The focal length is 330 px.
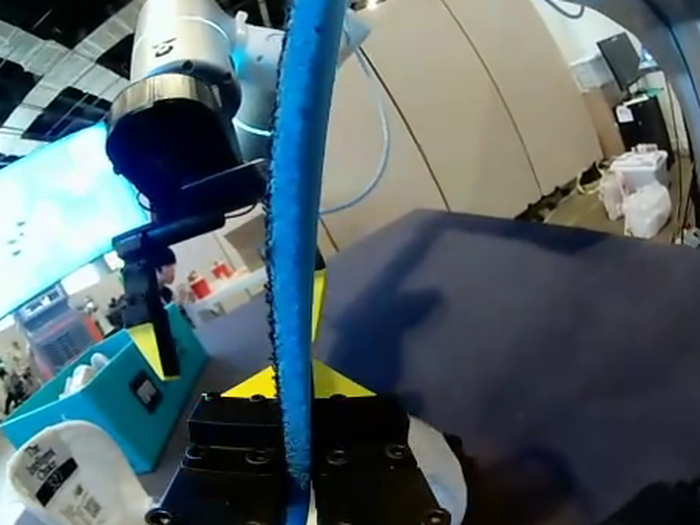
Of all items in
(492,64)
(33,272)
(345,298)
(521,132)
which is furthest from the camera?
(521,132)

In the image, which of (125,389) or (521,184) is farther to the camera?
(521,184)

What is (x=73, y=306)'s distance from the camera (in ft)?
7.324

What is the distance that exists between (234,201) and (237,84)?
0.359 ft

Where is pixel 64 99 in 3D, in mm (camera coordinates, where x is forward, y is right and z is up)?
(3932, -5495, 3159)

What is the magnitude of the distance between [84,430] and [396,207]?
86.38 inches

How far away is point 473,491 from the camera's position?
0.163 m

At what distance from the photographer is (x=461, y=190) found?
7.186ft

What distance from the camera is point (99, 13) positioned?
9.076 feet

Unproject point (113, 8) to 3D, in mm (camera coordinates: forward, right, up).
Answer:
(2888, -3535, 3980)

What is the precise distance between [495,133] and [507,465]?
93.49 inches

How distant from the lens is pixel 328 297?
0.658 m

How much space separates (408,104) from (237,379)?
2034 mm

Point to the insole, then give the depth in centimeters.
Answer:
(303, 169), 4.8 centimeters

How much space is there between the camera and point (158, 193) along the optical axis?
17.6 centimetres

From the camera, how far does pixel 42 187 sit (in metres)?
0.962

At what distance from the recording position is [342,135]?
2.038 meters

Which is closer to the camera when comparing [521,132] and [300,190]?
[300,190]
